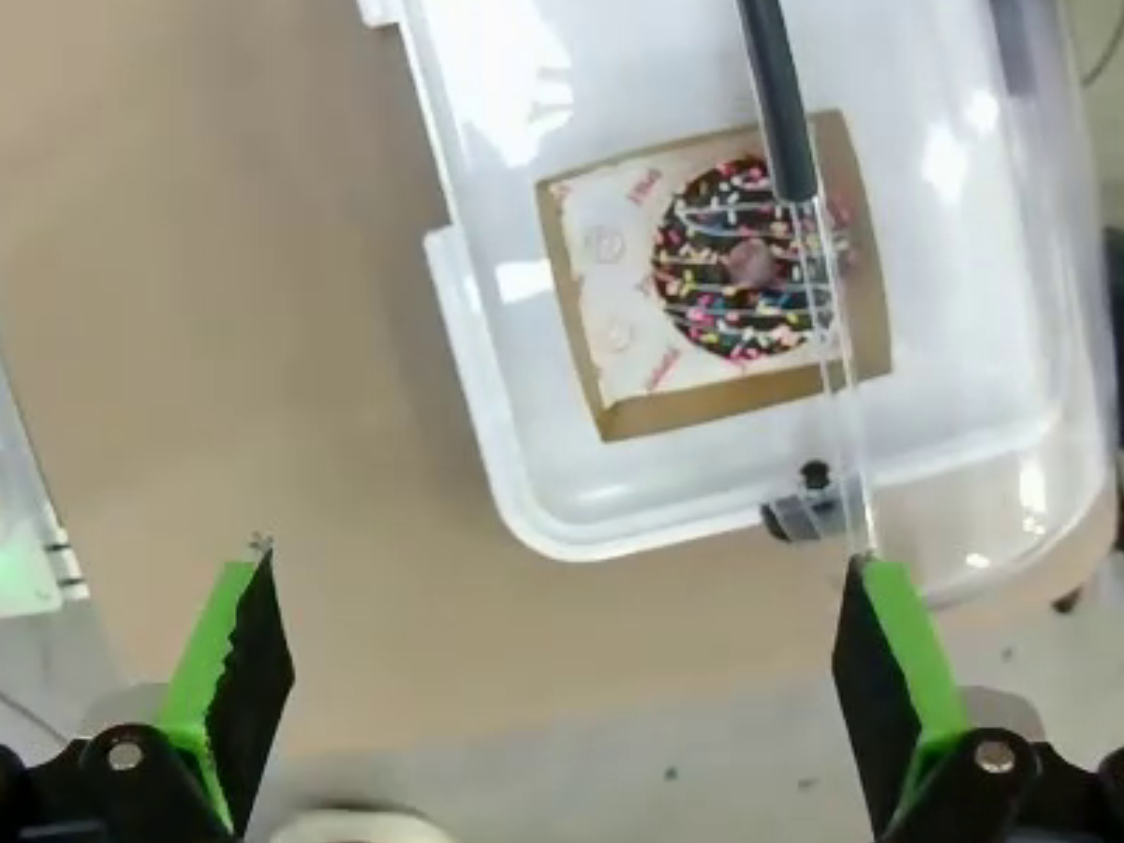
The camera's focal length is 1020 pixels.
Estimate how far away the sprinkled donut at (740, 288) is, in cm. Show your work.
Physical size ≈ 9.1 cm
Opposite edges: (684, 189), (791, 350)
Size in the image = sqrt((791 - 684)^2 + (350 - 189)^2) = 193 px
Depth = focal length * physical size / size in the image = 1020 * 9.1 / 193 = 48.1 cm
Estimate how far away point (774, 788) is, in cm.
156.8
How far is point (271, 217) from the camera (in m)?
0.50
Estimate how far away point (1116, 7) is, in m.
1.29
